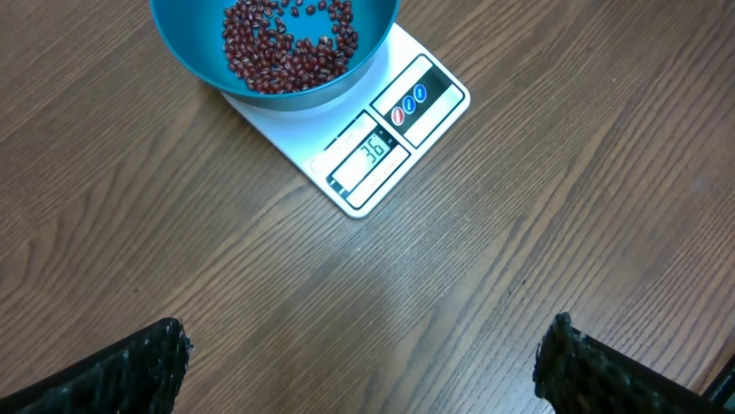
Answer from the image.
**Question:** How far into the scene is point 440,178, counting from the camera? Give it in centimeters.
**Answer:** 33.0 cm

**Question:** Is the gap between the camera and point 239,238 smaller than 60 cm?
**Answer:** yes

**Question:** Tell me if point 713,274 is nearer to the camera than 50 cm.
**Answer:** yes

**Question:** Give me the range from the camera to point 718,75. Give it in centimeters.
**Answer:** 35.1 cm

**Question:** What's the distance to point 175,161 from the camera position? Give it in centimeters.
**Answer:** 32.7 cm

